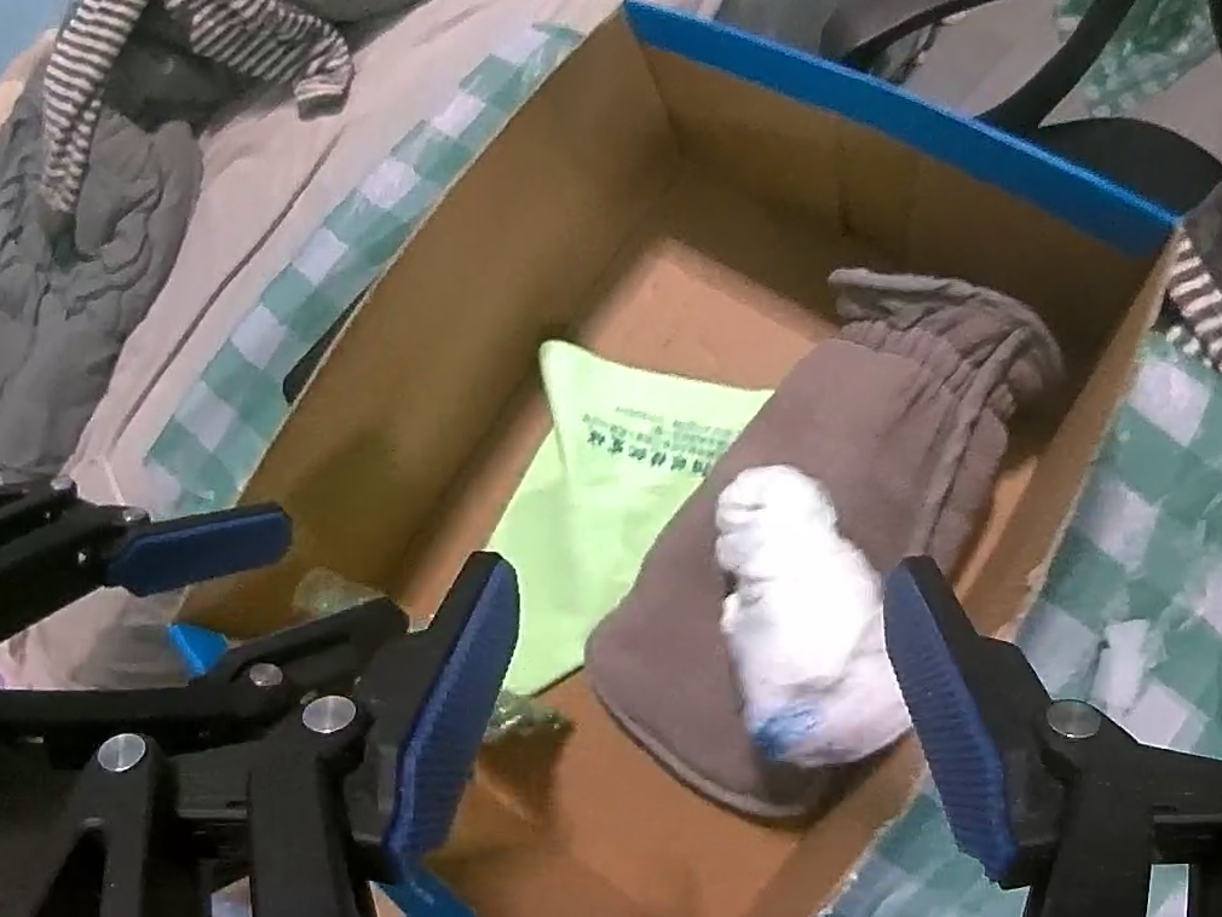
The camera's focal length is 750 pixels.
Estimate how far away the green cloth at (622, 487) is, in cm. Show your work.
Actual size ≈ 13.3 cm
Opposite edges: (573, 670), (654, 373)
Size in pixels = √((654 − 573)² + (670 − 373)²) = 308 px
Distance = focal length × actual size / size in pixels = 750 × 13.3 / 308 = 32.4 cm
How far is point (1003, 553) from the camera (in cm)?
23.3
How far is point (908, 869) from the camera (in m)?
0.235
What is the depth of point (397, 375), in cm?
27.3
